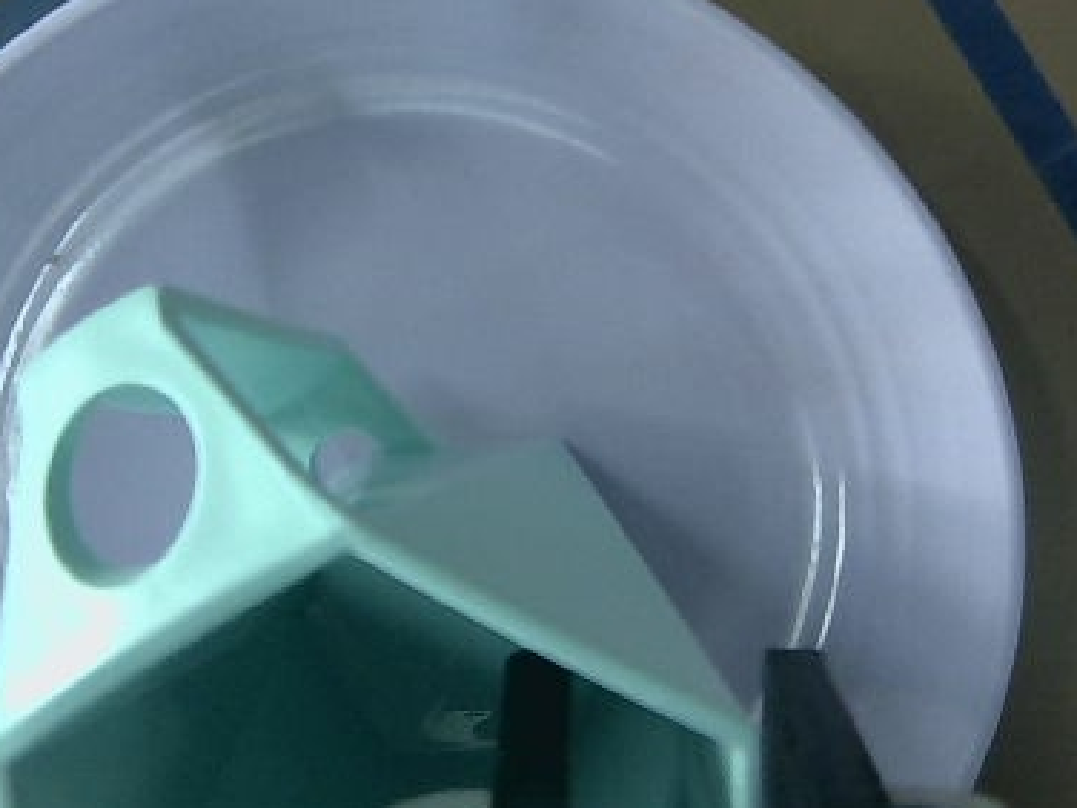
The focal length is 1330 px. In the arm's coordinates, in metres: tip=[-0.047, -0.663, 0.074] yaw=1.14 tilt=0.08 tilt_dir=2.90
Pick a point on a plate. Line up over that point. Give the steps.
Plate: pixel (471, 150)
Spot straight below the gripper: (666, 733)
Offset right in the picture ≈ -0.028 m
Offset up in the picture ≈ 0.074 m
Picture right, in the arm's axes = (cos(yaw), sin(yaw)) = (cos(1.14), sin(1.14)) = (0.418, 0.909)
Picture up, in the arm's axes = (-sin(yaw), cos(yaw)) = (-0.909, 0.418)
Move = offset right × picture right + offset up × picture up = -0.028 × (0.418, 0.909) + 0.074 × (-0.909, 0.418) = (-0.079, 0.005) m
New position = tip + move = (-0.047, -0.663) + (-0.079, 0.005) = (-0.126, -0.658) m
Length of the move = √((-0.079)² + 0.005²) = 0.079 m
Lined up to begin with (within 0.02 m)? 0.079 ≥ 0.02, so no
